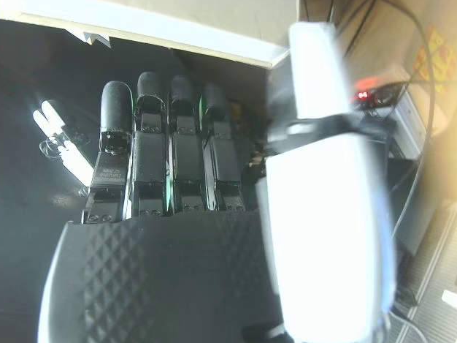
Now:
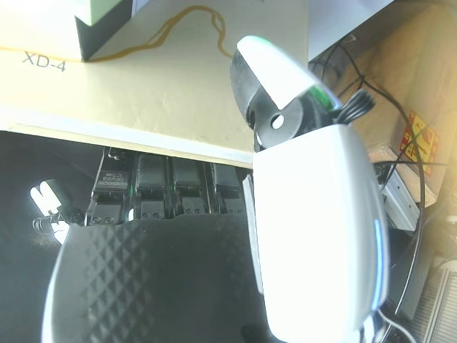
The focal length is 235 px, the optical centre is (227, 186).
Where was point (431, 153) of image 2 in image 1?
[447, 73]
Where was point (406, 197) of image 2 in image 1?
[417, 123]
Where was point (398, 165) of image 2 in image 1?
[410, 86]
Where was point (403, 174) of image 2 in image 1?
[415, 96]
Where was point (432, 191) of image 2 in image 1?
[444, 114]
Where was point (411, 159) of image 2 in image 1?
[425, 79]
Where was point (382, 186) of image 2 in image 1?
[392, 109]
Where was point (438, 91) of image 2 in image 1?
out of view
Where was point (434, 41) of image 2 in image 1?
out of view
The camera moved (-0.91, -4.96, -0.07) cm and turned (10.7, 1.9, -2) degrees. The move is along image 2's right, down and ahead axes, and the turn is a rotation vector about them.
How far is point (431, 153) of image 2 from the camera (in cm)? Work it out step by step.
Same point in image 1: (447, 73)
Lens distortion: too large to triangulate
Estimated depth ≈ 46.0 cm
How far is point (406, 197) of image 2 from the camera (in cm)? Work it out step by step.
Same point in image 1: (417, 123)
Lens distortion: too large to triangulate
Estimated depth ≈ 44.6 cm
